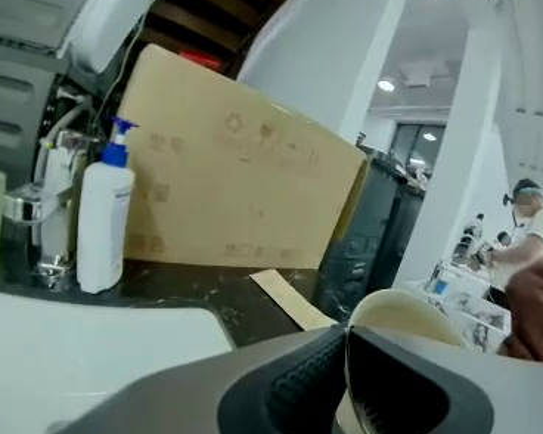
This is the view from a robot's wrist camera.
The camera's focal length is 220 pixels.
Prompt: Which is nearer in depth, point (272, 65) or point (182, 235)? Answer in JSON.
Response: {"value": "point (182, 235)"}

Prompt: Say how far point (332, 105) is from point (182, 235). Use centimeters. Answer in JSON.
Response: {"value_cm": 70.0}

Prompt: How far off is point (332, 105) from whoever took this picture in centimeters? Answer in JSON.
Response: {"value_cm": 78.4}

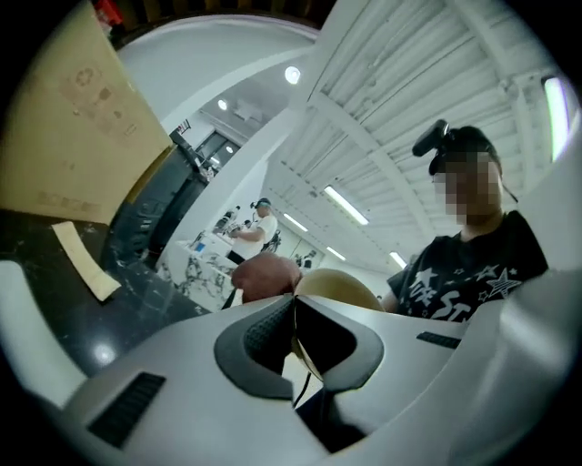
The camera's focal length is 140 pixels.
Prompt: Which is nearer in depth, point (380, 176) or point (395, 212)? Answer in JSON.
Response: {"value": "point (380, 176)"}

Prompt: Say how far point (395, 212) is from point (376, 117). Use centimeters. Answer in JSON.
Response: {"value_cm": 188.6}

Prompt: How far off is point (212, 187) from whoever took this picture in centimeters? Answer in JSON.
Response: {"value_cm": 118.9}

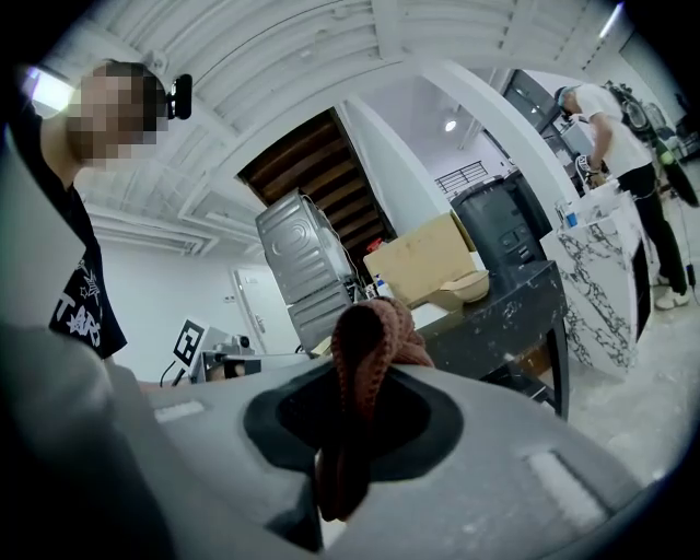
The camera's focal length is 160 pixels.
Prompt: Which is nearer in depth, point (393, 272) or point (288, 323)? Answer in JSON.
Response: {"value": "point (393, 272)"}

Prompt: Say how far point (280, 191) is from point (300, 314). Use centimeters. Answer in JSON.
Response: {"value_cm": 160.9}

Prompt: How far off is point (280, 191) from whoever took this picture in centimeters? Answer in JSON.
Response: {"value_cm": 188.7}

